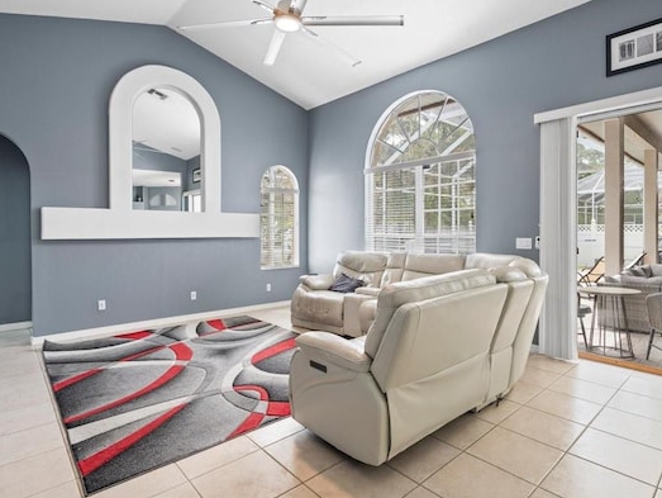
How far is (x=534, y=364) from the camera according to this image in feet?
12.0

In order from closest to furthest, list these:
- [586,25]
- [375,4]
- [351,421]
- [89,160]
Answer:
[351,421], [586,25], [375,4], [89,160]

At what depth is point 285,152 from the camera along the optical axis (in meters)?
6.73

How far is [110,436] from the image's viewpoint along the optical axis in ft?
8.56

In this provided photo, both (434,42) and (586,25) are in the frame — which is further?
(434,42)

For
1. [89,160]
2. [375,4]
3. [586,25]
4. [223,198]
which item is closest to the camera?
[586,25]

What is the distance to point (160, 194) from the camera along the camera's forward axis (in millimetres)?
11438

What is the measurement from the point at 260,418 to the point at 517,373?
6.30ft

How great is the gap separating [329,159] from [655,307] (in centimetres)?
481

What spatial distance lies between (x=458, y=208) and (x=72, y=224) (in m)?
4.70

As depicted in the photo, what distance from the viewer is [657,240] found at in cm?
365

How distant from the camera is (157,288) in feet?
18.1

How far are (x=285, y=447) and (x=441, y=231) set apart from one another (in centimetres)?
356

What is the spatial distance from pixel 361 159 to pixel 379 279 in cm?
196

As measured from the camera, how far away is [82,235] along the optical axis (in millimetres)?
4902

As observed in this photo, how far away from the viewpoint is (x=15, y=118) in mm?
4609

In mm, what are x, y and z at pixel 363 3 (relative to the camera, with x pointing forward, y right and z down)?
(4133, 366, -2669)

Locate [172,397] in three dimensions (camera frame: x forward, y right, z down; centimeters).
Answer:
(315, -121, 114)

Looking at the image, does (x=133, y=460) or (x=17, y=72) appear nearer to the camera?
(x=133, y=460)

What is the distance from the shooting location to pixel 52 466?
7.60ft

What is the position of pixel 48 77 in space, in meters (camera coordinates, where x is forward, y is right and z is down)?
(4.74, -3.29, -2.01)

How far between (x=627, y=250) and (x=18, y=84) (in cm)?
721

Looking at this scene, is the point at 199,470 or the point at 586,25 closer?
the point at 199,470
